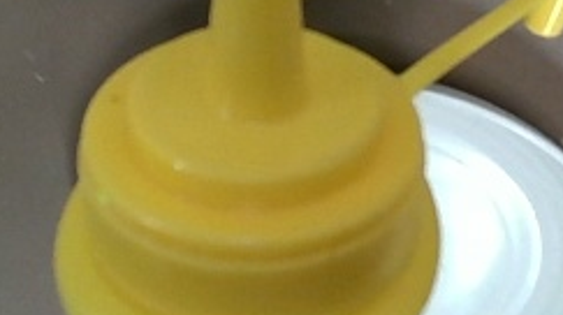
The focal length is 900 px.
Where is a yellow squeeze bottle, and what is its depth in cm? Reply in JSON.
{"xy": [251, 225], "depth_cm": 8.5}
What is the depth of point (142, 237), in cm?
8.5
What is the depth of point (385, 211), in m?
0.090
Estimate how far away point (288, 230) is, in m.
0.085
